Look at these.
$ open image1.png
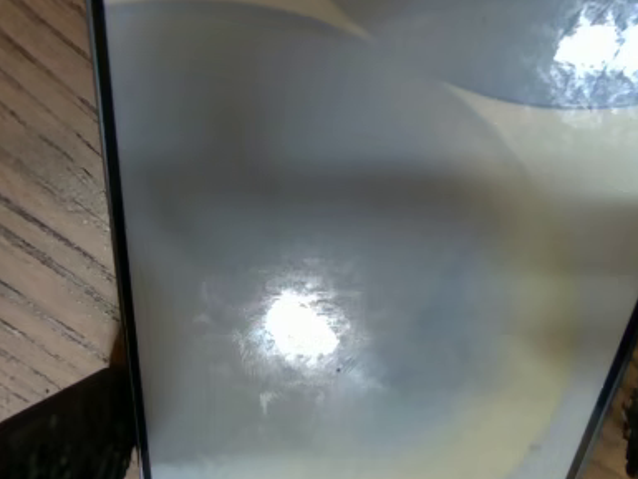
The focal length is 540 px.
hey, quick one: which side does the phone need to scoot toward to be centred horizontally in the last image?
left
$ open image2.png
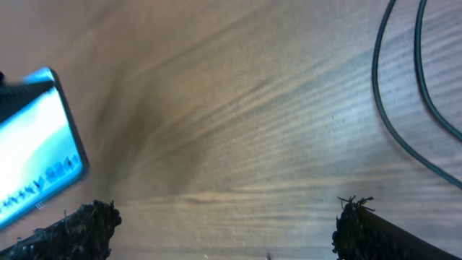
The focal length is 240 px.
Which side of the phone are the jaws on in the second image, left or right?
right
